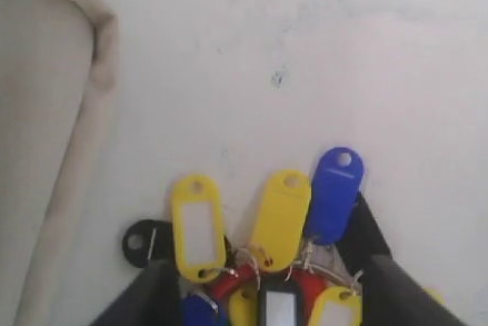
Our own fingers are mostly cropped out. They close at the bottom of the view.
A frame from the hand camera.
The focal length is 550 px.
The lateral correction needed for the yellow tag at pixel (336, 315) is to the right.
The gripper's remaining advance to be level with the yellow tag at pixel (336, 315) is 9.5 cm.
